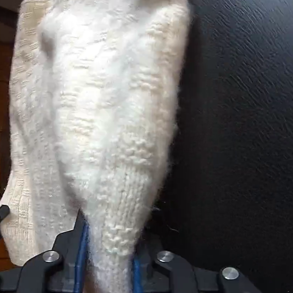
depth of point [237, 200]
In cm, please.
Answer: It's roughly 9.7 centimetres from the lens.
Give me the depth of point [156, 119]. In cm, please.
Answer: 9.5 centimetres or so.
From the camera, how far is point [210, 156], in cm?
Answer: About 11.1 centimetres.
Say the depth of point [202, 130]. In cm, please.
Answer: About 11.6 centimetres from the camera.
